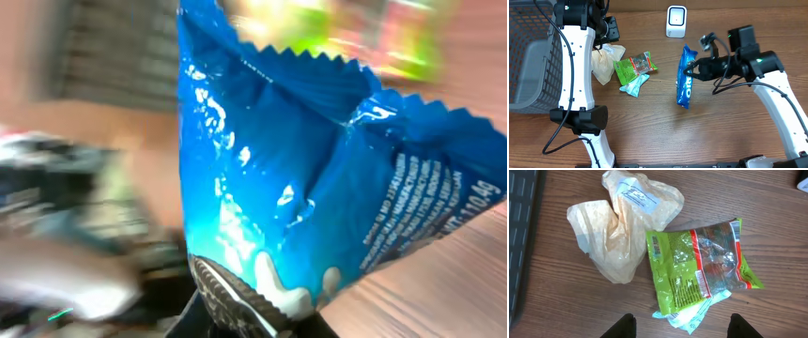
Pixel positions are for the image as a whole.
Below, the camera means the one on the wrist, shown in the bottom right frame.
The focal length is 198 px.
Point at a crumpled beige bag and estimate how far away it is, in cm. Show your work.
Position in the image: (621, 224)
Edge pixels: (590, 257), (647, 177)
Apparent size = sqrt((647 - 590)^2 + (257 - 177)^2) = 98 px
True size: about 16.0 cm
Depth = focal length * true size / apparent size = 198 * 16.0 / 98 = 32.3 cm
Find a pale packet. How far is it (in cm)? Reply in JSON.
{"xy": [687, 318], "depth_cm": 33.7}
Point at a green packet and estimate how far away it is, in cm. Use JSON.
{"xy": [696, 266], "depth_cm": 33.7}
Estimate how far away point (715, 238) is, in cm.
34.6
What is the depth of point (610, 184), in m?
0.300
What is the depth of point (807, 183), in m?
0.344
